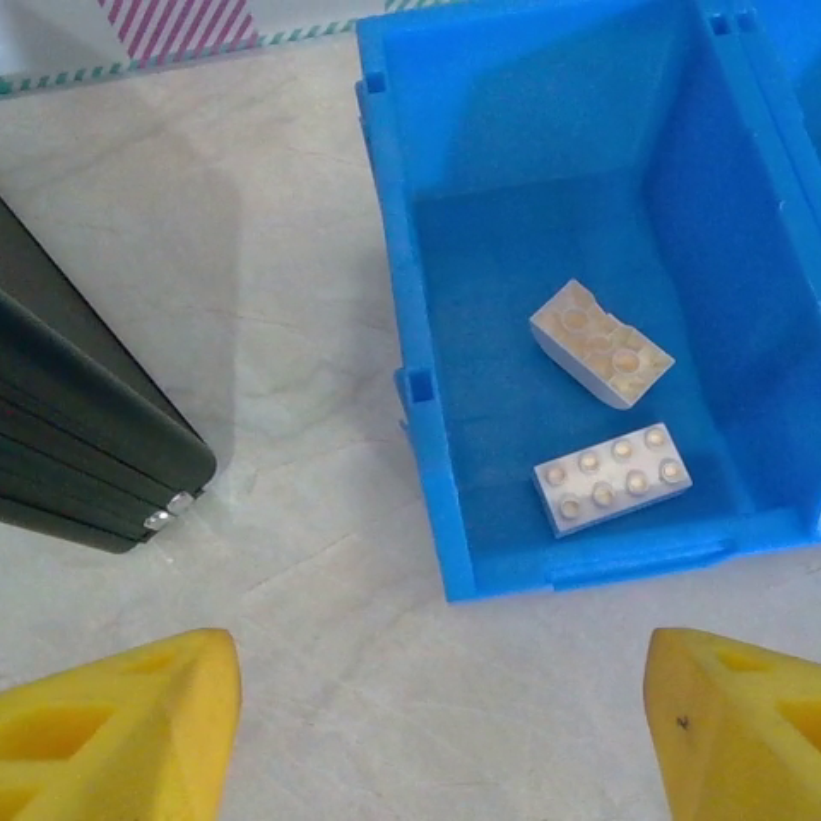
Would the cream-white lego at pixel (602, 351) make it through a 20 mm-wide passage? (Y/N)
=> N
how far away is the blue tray at pixel (618, 146) from the camera in this shot
(in mm) Just the number.
=> 362
distance the blue tray at pixel (618, 146) and the cream-white lego at pixel (602, 351)
(in mm) Just the number.
=> 126
How far into the scene is the cream-white lego at pixel (602, 351), counting from the camera (mm)? Just the number.
=> 316
How long is the cream-white lego at pixel (602, 351), measured along its longest visible side (mm)? Just the number.
=> 64
